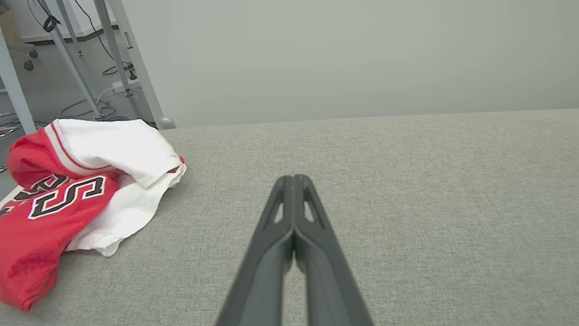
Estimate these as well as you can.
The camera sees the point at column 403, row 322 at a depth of 210 mm.
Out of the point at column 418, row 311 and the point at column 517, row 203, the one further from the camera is the point at column 517, row 203.
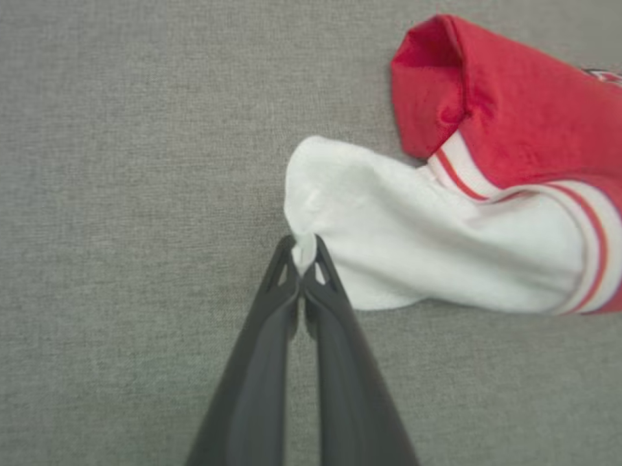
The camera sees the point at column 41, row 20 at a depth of 155 mm.
